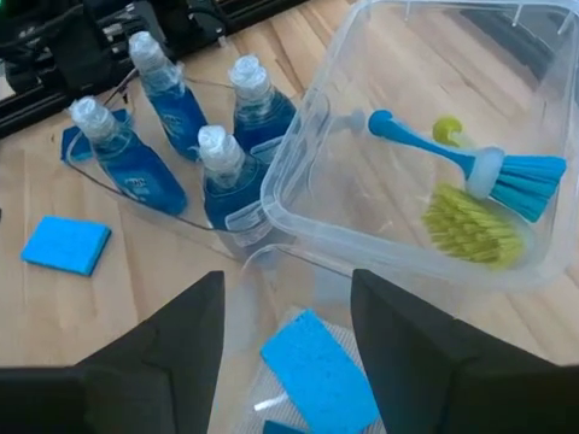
does the gripper need to shift left to line up with the blue sponge @ 65,245
Answer: Yes
Give me the fingertip distance to the blue brush @ 515,179.
Answer: 18.7 centimeters
Distance from the jaw tips to the blue sponge @ 65,245 along the approach axis?
Answer: 34.2 centimeters
